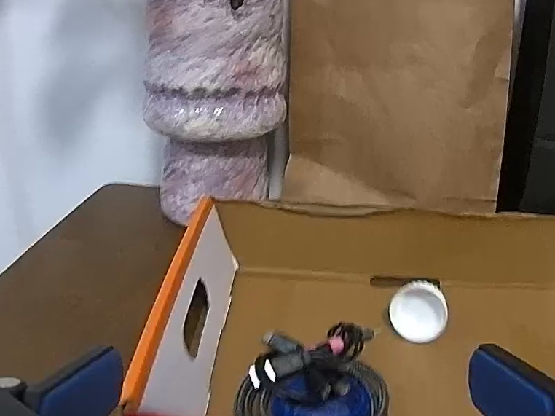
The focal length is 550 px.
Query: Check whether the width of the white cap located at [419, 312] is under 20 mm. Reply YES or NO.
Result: NO.
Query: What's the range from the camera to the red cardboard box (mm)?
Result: Roughly 444 mm.
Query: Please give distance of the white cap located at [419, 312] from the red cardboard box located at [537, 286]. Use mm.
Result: Roughly 143 mm.
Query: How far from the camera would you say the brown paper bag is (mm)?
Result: Roughly 471 mm.
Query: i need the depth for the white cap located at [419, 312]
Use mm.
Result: Roughly 375 mm.
